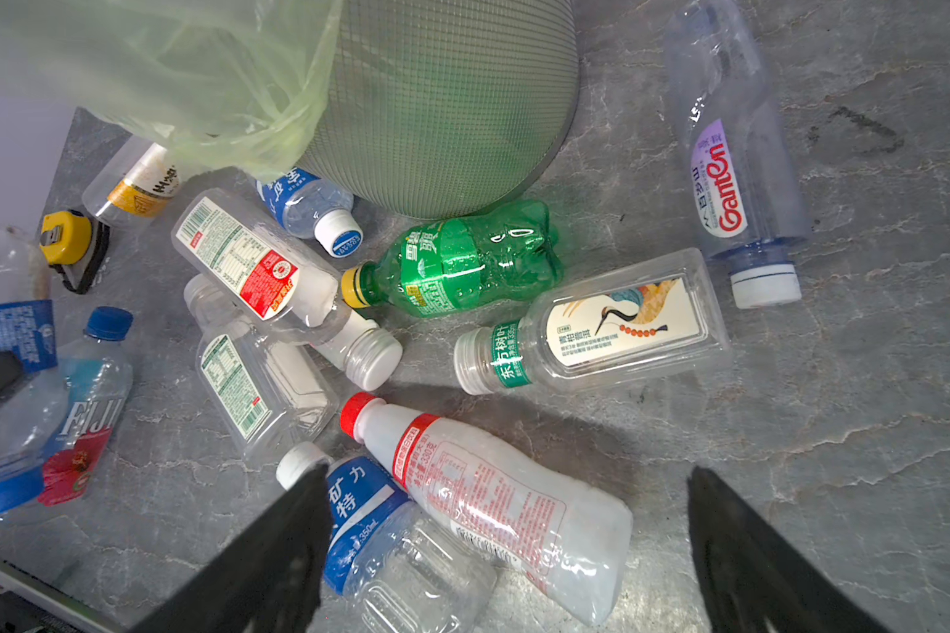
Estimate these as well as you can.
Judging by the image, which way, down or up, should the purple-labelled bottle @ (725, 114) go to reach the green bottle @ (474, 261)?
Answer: down
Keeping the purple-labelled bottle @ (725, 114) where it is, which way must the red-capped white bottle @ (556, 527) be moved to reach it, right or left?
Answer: right
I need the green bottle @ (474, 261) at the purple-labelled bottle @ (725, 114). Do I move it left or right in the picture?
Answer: right
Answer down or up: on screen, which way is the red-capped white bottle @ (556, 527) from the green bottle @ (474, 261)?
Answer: down
